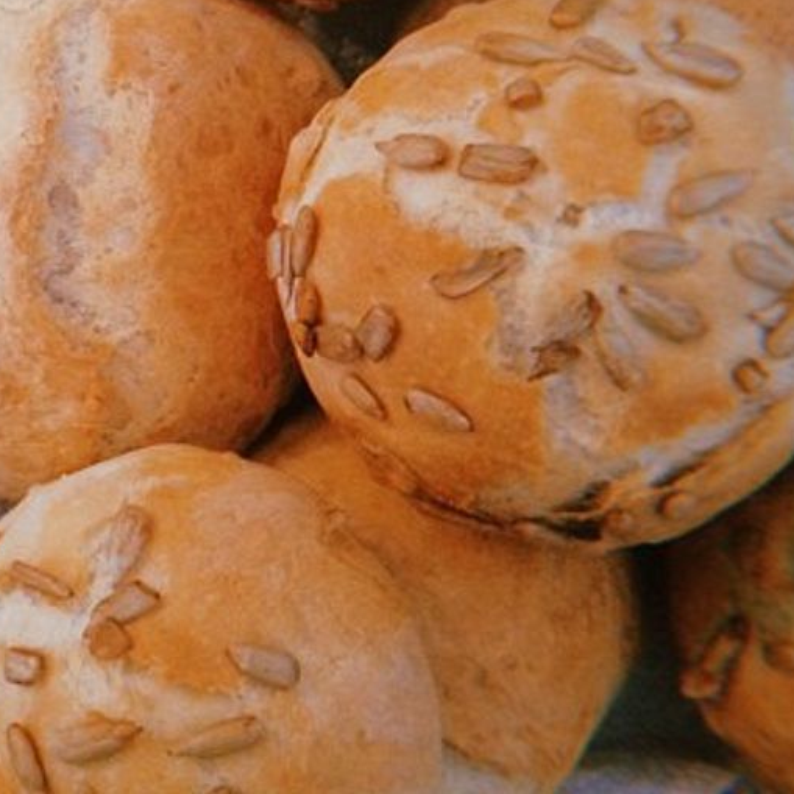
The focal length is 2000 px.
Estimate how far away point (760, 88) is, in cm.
25.6
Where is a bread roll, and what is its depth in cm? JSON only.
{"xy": [70, 211], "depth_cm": 30.0}
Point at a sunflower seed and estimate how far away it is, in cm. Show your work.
Position in the image: (696, 63)
Opposite edges: (643, 44), (741, 77)
Size in the image = sqrt((741 - 643)**2 + (77 - 44)**2) = 103 px
Real size ~ 1.3 cm
Depth = focal length * real size / size in the image = 2000 * 1.3 / 103 = 25.2 cm
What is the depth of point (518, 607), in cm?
28.1
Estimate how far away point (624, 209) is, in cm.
24.7
